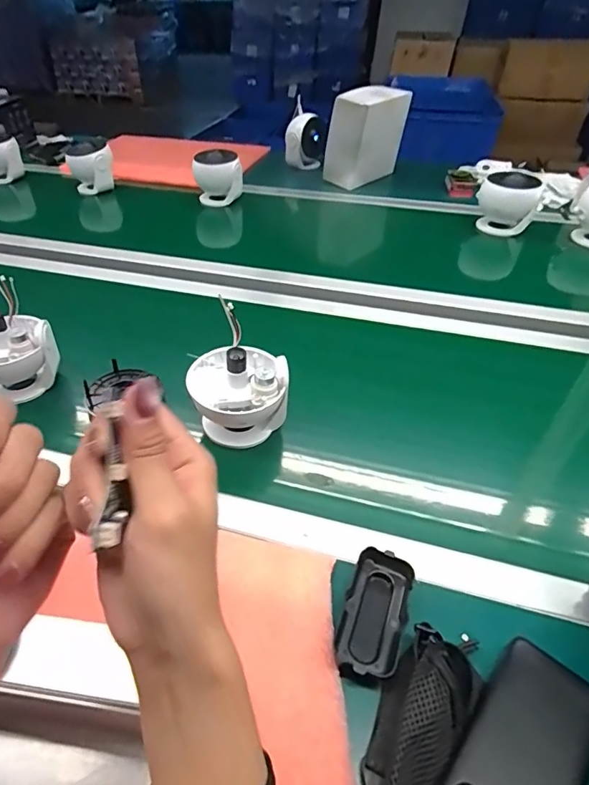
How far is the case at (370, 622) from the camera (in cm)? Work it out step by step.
Edges: (388, 552), (359, 679)
True size ≈ 11.6 cm
Size in the image = √((388 − 359)² + (679 − 552)²) = 130 px
Focal length ≈ 480 px
Depth = focal length × true size ÷ size in the image = 480 × 11.6 ÷ 130 = 42.8 cm
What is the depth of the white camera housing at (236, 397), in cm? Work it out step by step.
Edges: (185, 385), (289, 385)
True size ≈ 12.8 cm
Size in the image = 289 − 185 = 104 px
Depth = focal length × true size ÷ size in the image = 480 × 12.8 ÷ 104 = 59.1 cm
